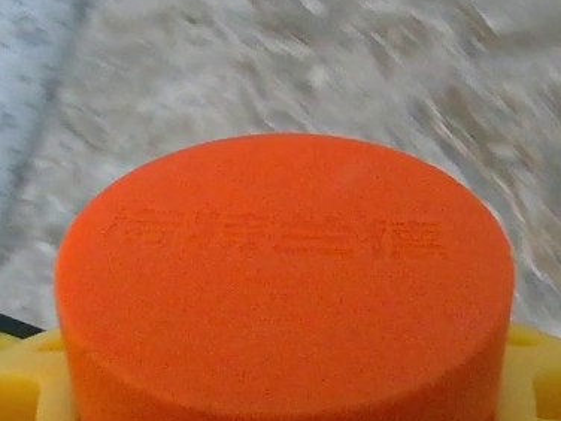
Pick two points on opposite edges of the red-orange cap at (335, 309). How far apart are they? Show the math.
True span ≈ 4.6 cm
Opposite edges: (58, 309), (509, 309)
Span in pixels = 509 − 58 = 451 px
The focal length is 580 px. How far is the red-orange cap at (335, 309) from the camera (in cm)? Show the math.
Distance = focal length × true span / span in pixels = 580 × 4.6 / 451 = 5.9 cm
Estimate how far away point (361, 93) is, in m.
0.426
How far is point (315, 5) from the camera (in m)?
0.484
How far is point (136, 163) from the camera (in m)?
0.558
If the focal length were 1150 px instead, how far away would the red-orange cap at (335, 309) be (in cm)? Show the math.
Distance = focal length × true span / span in pixels = 1150 × 4.6 / 451 = 11.7 cm
